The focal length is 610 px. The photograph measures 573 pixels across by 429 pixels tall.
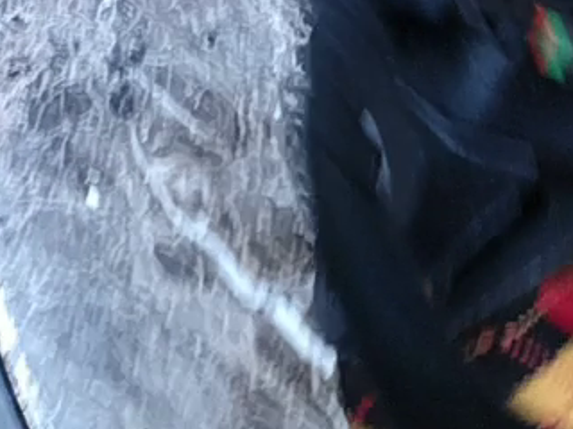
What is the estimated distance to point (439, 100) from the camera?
8.4cm

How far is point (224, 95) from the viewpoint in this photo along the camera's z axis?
0.630ft

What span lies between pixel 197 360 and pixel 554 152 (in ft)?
0.35

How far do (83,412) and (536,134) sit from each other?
12.9 centimetres

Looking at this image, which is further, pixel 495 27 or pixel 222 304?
pixel 222 304

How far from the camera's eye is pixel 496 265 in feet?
0.42

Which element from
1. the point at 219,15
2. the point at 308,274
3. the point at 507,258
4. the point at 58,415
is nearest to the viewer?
the point at 507,258

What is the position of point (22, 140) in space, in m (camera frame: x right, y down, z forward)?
(-0.082, -0.022, 0.178)

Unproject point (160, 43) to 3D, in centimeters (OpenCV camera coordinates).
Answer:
(-4.2, -5.7, 19.7)

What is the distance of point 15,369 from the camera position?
0.15 m

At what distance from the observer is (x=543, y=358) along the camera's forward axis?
164 millimetres

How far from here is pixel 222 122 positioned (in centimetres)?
18.8

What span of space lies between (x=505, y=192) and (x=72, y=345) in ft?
0.39

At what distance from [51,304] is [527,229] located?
0.12 m

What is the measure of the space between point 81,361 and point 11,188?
57mm

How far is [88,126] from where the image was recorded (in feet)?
0.60

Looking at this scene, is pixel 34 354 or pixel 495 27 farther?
pixel 34 354

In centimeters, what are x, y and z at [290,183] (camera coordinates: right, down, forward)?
(0.1, -0.9, 18.3)

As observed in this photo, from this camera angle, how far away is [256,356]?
163 mm

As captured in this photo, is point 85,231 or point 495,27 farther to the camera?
point 85,231

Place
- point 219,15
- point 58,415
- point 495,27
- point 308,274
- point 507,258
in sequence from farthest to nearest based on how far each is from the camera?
point 219,15 → point 308,274 → point 58,415 → point 507,258 → point 495,27

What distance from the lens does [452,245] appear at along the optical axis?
4.50 inches
